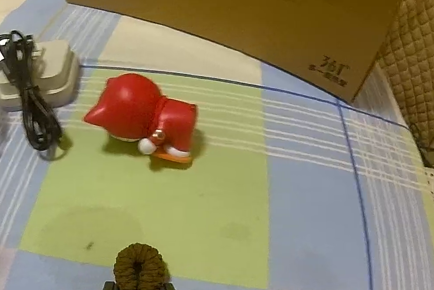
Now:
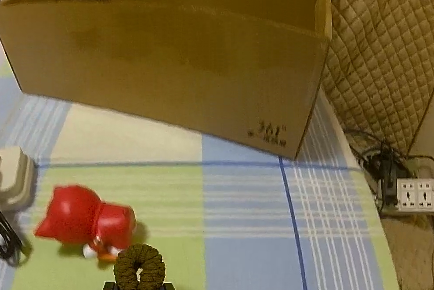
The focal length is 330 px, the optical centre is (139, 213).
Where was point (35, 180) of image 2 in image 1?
[80, 78]
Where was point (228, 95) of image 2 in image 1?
[297, 23]
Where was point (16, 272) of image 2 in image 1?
[50, 168]
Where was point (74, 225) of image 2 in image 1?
[133, 115]
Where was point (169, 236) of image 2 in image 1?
[231, 147]
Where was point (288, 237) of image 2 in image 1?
[347, 171]
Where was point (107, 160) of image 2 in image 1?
[161, 68]
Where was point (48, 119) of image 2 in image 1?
[96, 26]
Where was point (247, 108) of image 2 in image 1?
[314, 40]
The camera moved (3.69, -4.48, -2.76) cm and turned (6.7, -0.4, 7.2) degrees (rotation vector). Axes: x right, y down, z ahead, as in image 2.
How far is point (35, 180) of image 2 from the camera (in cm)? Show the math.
Match in image 1: (80, 78)
Lens distortion: too large to triangulate
Depth ≈ 29.8 cm
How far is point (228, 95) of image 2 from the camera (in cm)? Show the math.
Match in image 1: (297, 23)
Lens distortion: too large to triangulate
Depth ≈ 25.5 cm
